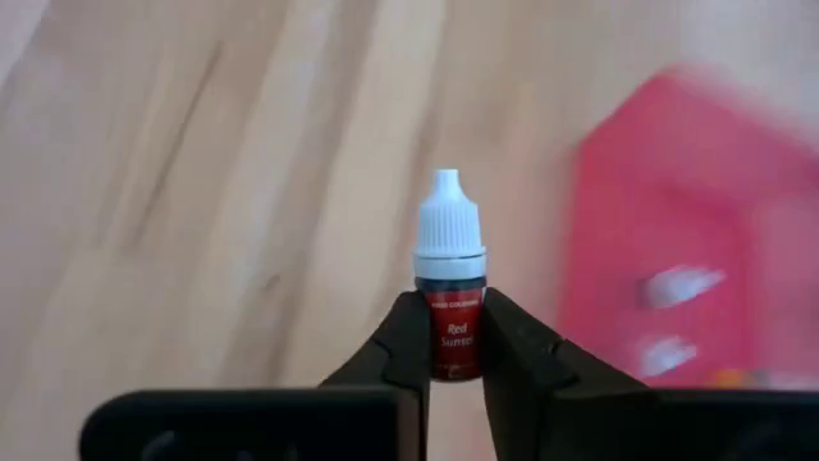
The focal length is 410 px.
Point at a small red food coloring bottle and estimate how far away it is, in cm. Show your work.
Pixel: (451, 251)
Endpoints: (450, 169), (450, 379)
Size in pixels = 379 - 169 = 210 px
Actual size: about 4.9 cm
Distance = focal length * actual size / size in pixels = 410 * 4.9 / 210 = 9.6 cm
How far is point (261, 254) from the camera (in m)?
0.19
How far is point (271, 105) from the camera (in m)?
0.21
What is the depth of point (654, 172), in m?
0.29
